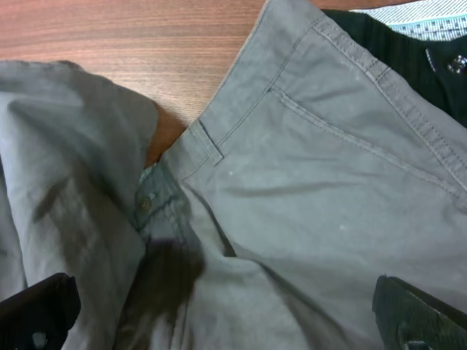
Query: Can you tell me the distance from the gripper's fingers to the grey cloth at pixel (338, 193)?
Result: approximately 168 mm
